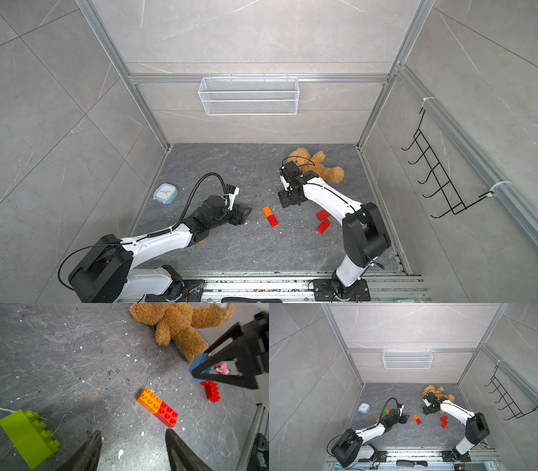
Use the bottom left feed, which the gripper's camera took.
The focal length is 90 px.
Operator: Right or left: which way to slide the gripper toward the lime brick at (29, 436)?
Robot: Left.
Operator: Along the approach axis only, how far from the fingertips to the lime brick at (29, 436)? No need to be exact.
Robot: Approx. 1 cm.
